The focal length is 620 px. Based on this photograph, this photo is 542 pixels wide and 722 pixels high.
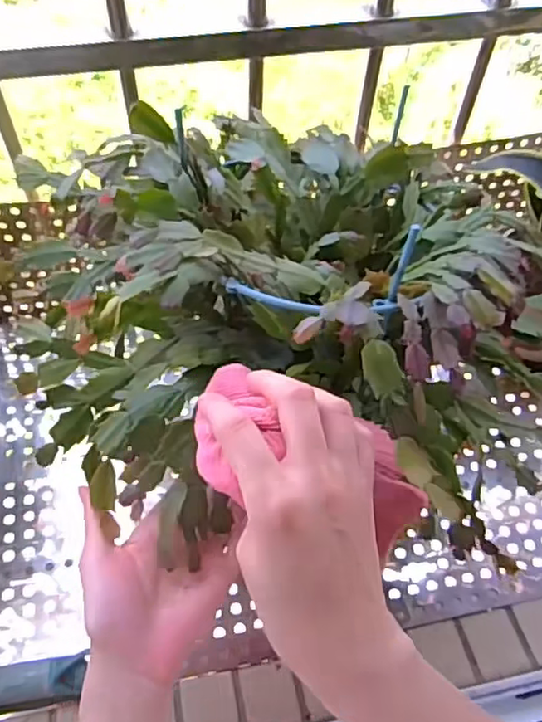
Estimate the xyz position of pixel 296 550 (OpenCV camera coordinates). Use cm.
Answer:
(1.2, 8.6, 27.3)

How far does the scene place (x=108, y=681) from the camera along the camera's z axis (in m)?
0.369

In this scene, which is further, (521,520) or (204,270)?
(521,520)

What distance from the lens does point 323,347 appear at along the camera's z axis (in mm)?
426

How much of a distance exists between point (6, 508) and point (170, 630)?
11.34 inches

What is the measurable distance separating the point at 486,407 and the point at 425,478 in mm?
122

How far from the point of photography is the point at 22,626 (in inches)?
21.20

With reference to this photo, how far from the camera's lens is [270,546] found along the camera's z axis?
277 millimetres

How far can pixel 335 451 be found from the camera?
1.002 ft

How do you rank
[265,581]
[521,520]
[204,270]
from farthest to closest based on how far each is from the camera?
[521,520], [204,270], [265,581]

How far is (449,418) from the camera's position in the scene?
17.30 inches

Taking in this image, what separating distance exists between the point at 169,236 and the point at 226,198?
0.077m

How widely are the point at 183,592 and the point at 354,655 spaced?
0.502 feet

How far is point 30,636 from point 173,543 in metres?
0.239

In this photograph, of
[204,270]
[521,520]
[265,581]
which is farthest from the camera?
[521,520]

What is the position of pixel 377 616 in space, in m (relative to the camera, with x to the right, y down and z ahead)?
(0.052, 0.126, 0.295)

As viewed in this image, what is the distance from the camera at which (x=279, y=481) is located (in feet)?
0.922

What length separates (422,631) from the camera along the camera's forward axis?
0.538 metres

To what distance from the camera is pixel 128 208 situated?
0.362 metres

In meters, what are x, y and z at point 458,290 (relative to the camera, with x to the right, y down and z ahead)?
(0.112, -0.040, 0.368)
